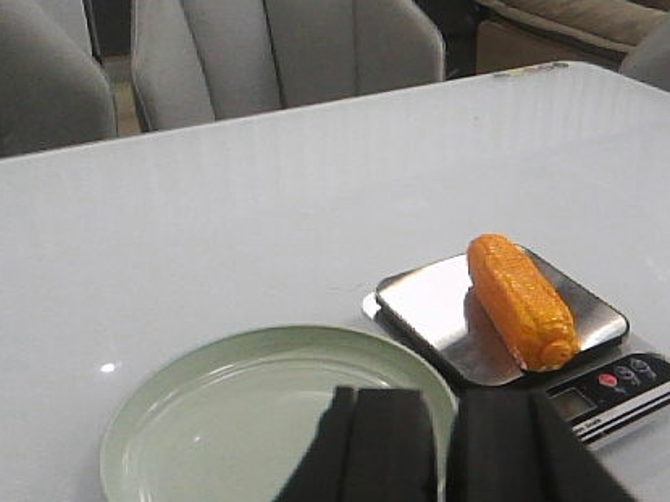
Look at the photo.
Input: With the gripper at the image centre, which of its sides is less likely to bump the corn, right or left?
Output: left
Input: If this photo were rotated 180 degrees, would the corn end up left of centre?
Output: yes
